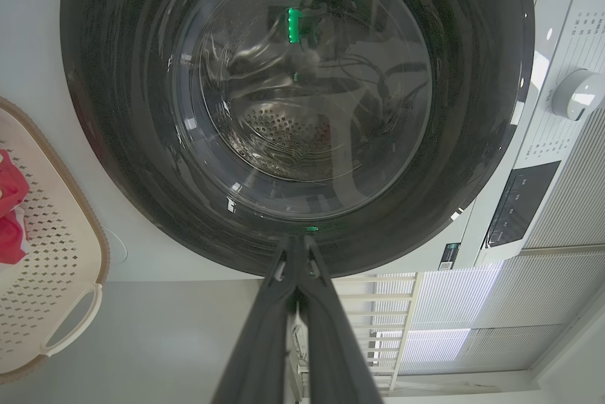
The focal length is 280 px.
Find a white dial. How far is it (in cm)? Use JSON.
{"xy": [580, 91], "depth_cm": 31.9}
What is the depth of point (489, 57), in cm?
28.3
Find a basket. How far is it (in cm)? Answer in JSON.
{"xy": [0, 334], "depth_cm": 32.1}
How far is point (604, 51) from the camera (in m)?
0.308
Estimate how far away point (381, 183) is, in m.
0.392
